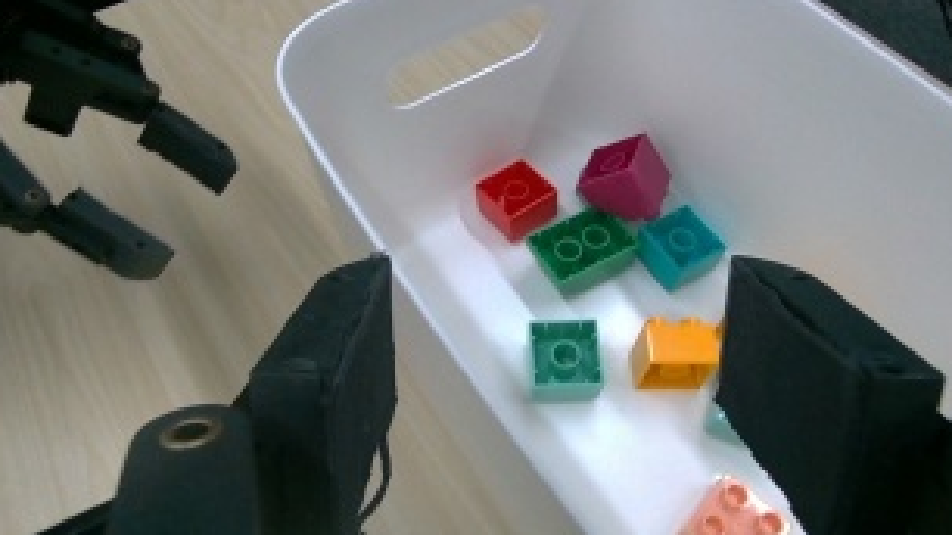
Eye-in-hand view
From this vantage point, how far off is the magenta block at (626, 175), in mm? Looks like 317 mm.
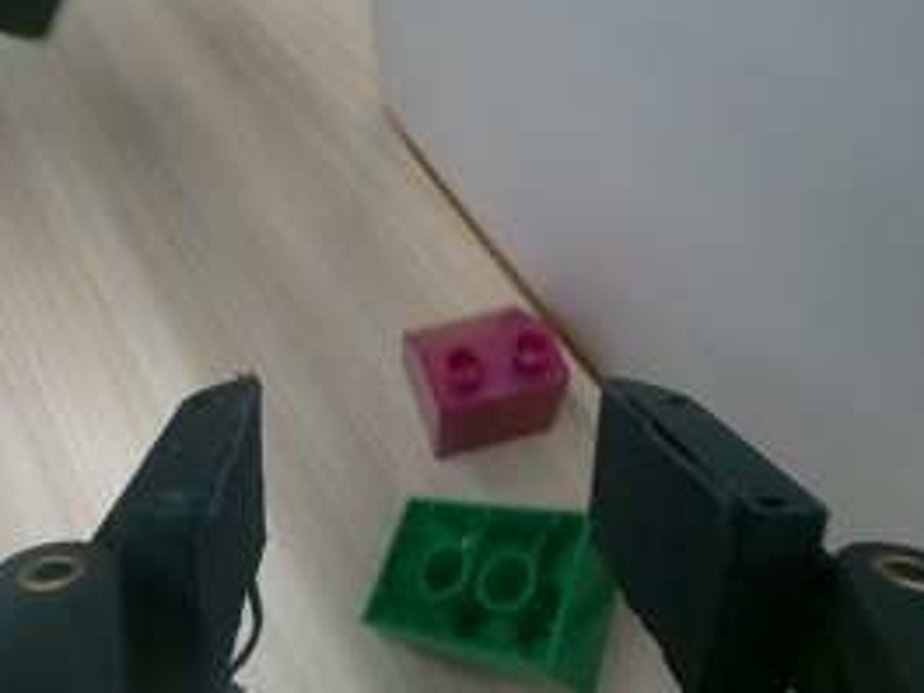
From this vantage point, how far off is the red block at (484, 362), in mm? Looks like 171 mm.
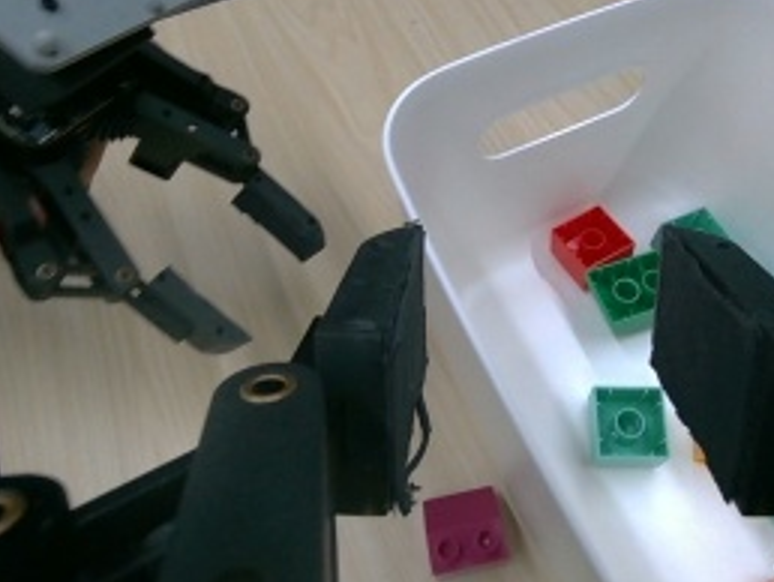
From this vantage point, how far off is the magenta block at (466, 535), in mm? Looks like 261 mm.
